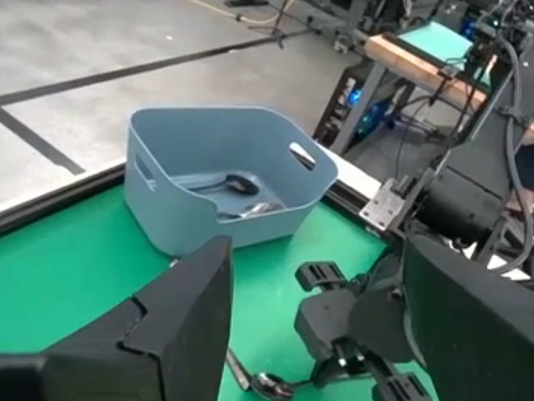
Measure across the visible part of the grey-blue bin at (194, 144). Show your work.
Actual span ≈ 28.4 cm
Edges: (126, 181), (335, 181)
Span in pixels = 335 − 126 = 209 px
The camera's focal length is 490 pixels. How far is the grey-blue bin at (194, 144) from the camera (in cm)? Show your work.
Distance from the camera = focal length × actual span / span in pixels = 490 × 28.4 / 209 = 66.6 cm
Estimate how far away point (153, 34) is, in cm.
325.6
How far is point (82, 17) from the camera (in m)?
3.070
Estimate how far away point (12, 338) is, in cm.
44.3
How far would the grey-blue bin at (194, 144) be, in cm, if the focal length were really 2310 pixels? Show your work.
Distance from the camera = focal length × actual span / span in pixels = 2310 × 28.4 / 209 = 313.9 cm
